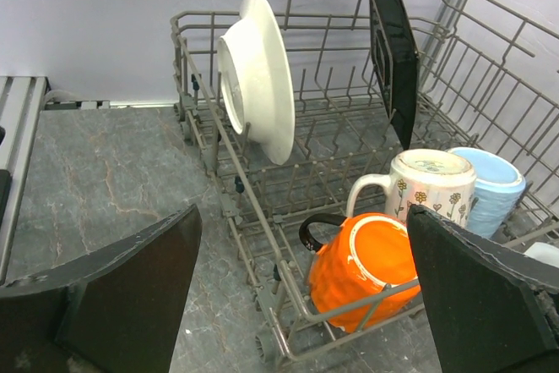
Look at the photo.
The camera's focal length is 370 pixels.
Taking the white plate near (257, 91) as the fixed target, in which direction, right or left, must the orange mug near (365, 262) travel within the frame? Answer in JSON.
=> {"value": "left"}
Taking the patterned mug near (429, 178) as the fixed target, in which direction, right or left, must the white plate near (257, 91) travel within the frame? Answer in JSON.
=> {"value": "right"}
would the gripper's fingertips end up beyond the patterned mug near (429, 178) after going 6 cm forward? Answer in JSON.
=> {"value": false}
